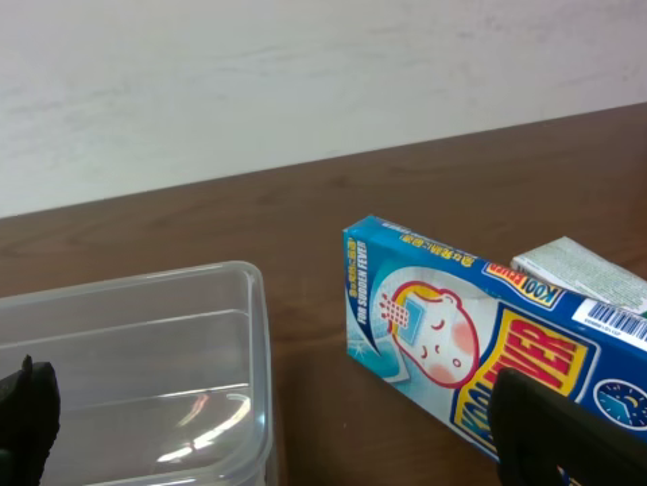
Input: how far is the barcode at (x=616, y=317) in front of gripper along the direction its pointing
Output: 7.1 centimeters
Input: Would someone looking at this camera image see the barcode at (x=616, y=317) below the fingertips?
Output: no
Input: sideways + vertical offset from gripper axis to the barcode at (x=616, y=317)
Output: right: 13.4 centimeters / down: 2.6 centimeters
